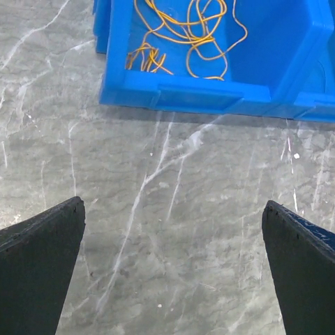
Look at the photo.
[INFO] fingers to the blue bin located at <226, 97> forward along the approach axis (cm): 12.4
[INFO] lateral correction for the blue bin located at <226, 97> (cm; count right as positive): 3.9
